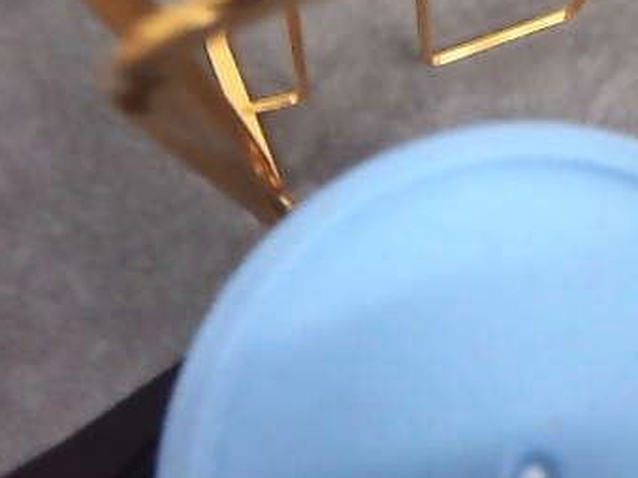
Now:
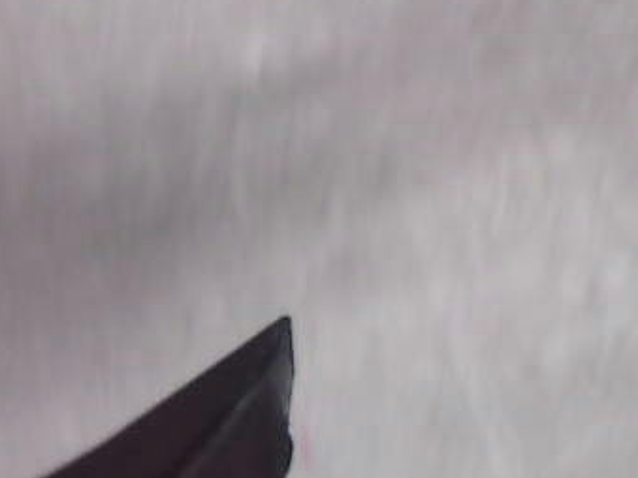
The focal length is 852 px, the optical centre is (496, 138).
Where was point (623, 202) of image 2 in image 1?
out of view
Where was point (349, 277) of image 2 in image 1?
out of view
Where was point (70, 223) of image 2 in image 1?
out of view
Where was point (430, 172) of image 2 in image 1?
out of view
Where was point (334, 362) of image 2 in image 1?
out of view
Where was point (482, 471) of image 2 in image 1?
out of view
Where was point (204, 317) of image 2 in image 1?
out of view
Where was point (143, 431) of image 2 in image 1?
on the gripper
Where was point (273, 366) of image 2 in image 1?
on the gripper
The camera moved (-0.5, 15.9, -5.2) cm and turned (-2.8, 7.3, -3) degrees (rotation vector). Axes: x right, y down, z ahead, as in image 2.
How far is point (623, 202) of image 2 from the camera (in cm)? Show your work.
In image 1: out of view, so can't triangulate
Depth by eye ~ 27.9 cm
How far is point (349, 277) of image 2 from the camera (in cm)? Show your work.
In image 1: out of view, so can't triangulate
Depth by eye ~ 25.2 cm
